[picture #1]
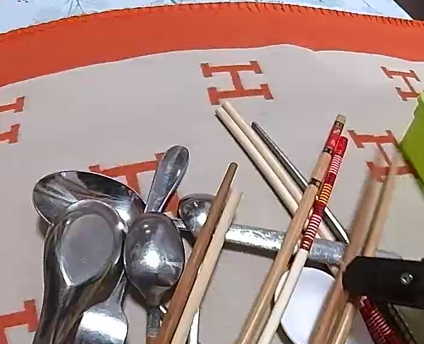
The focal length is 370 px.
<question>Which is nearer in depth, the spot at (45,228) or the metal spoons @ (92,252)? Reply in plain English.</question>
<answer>Pretty sure it's the metal spoons @ (92,252).</answer>
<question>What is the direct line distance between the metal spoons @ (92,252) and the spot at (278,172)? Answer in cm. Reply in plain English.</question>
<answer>11.8 cm</answer>
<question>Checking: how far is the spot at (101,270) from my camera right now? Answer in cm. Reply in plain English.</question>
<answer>I'd estimate 15.2 cm.</answer>
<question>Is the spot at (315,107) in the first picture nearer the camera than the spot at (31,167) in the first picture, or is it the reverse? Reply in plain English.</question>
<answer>The spot at (31,167) in the first picture is the nearer one.</answer>
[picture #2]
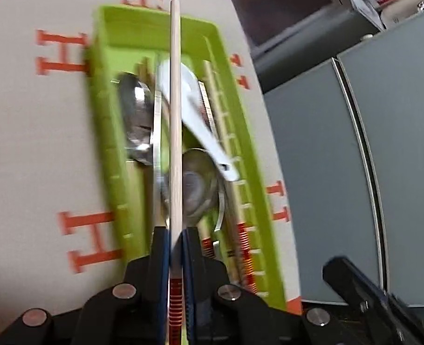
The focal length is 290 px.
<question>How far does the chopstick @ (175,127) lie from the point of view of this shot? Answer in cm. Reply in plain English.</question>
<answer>13.4 cm or so.</answer>
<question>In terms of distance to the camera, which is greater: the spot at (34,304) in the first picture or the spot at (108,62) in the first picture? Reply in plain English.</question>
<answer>I think the spot at (108,62) in the first picture.</answer>
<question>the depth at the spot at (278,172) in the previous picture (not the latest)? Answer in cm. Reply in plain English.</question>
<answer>It's roughly 21.9 cm from the lens.</answer>
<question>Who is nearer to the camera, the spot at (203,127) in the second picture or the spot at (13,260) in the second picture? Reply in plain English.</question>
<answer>The nearer one is the spot at (13,260) in the second picture.</answer>
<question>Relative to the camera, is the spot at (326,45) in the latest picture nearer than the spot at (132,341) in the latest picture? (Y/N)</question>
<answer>N</answer>
